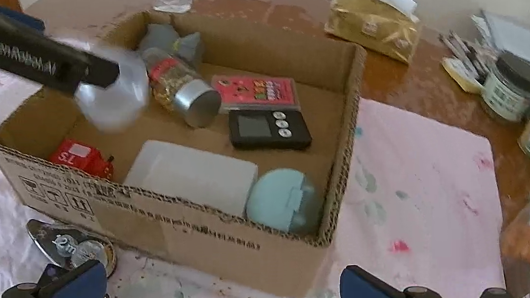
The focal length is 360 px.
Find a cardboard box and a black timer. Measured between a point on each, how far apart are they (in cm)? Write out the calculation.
Cardboard box: at (170, 228), depth ≈ 21.5 cm
Black timer: at (251, 129), depth ≈ 31.1 cm
Gap in the image plane ≈ 9.2 cm
Depth gap = 31.1 - 21.5 = 9.6 cm
Straight-line distance = √(gap in the image plane² + depth gap²) = √(9.2² + 9.6²) = 13.3 cm
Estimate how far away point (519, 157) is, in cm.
33.6
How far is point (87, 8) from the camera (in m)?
0.563
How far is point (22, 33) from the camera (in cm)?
12.8
